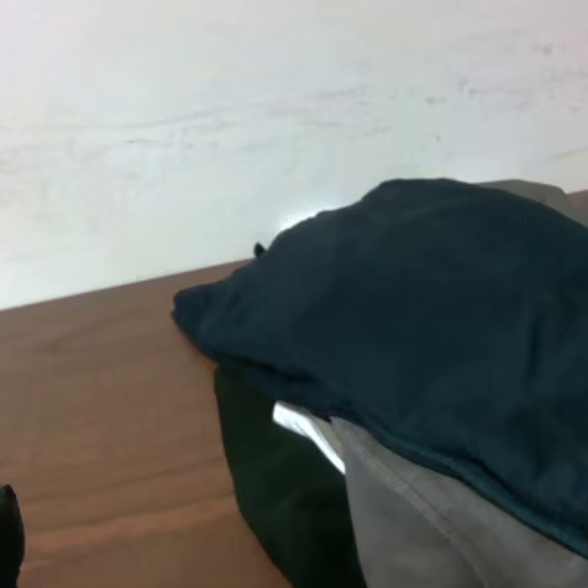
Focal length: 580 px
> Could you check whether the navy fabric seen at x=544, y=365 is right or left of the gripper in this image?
right
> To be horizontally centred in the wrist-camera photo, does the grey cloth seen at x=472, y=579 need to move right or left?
left
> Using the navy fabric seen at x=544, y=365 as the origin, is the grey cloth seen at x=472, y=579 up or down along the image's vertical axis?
down
